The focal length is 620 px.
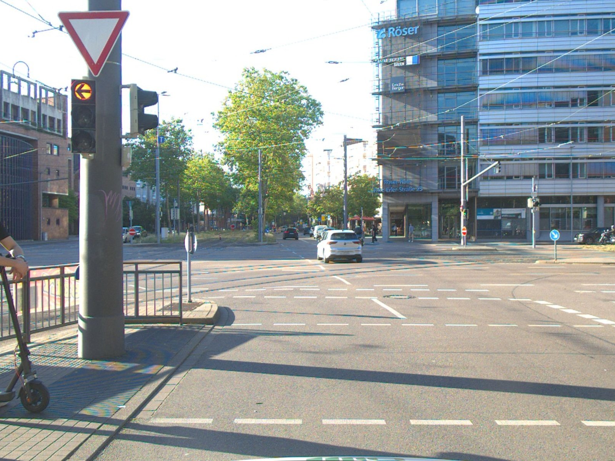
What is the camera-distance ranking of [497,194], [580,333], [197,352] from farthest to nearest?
[497,194] > [580,333] > [197,352]

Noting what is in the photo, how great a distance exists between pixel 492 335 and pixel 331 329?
2.38 m

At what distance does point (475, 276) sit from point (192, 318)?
1168 cm

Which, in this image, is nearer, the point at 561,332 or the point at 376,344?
the point at 376,344

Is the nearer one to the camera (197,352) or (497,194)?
(197,352)

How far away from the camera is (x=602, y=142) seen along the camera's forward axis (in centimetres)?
5832

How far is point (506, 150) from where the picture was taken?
5955 cm

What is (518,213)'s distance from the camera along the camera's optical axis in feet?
202

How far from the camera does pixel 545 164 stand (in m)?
59.1

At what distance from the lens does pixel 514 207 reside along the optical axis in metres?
61.6

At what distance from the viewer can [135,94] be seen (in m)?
7.38

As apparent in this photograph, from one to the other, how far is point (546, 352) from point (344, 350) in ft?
8.38

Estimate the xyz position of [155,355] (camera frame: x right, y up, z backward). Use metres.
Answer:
(-1.83, -1.44, -7.57)

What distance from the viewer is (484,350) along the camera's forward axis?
791cm

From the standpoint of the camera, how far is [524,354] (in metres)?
7.70

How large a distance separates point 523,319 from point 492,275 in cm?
946

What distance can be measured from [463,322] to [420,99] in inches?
2179

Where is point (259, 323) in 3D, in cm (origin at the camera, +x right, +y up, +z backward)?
(-79, -146, -1026)

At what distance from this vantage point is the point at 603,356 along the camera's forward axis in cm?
770

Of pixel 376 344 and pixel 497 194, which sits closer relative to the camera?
pixel 376 344

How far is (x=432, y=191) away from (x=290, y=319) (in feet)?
174

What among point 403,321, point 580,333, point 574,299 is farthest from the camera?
point 574,299

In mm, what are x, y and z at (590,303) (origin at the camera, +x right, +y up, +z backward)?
(5982, -1480, -12996)
